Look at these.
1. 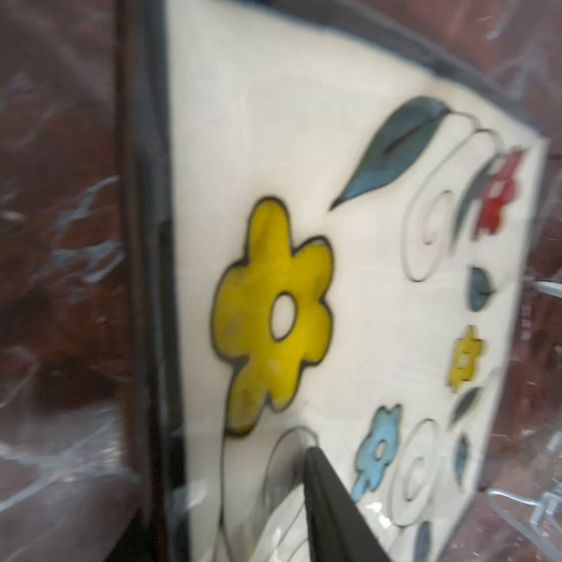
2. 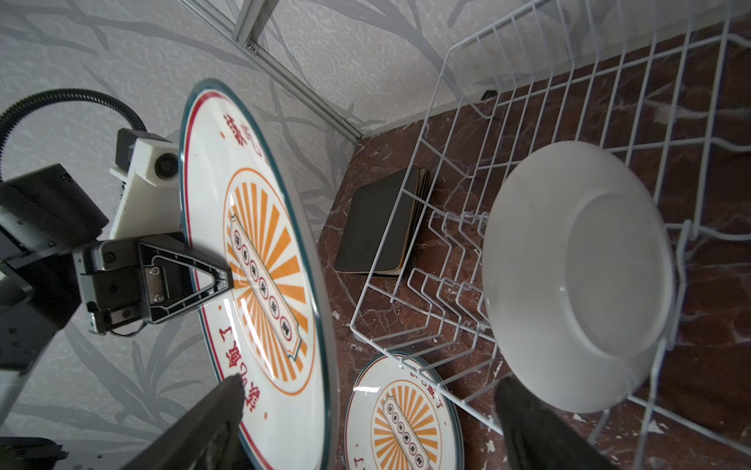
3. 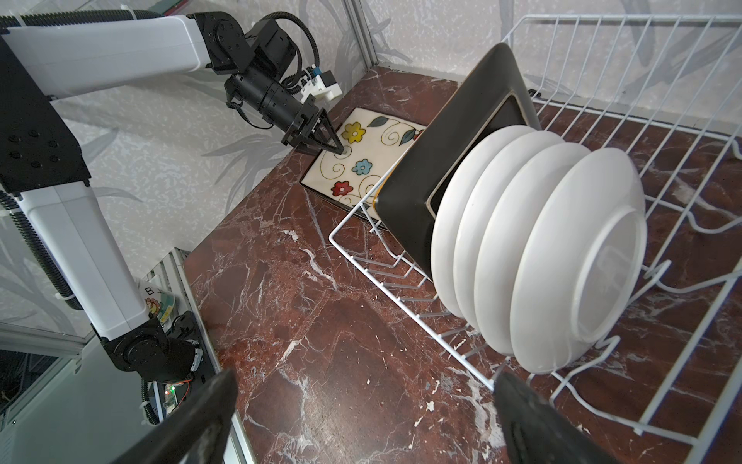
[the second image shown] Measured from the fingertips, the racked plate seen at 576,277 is 7 in away.
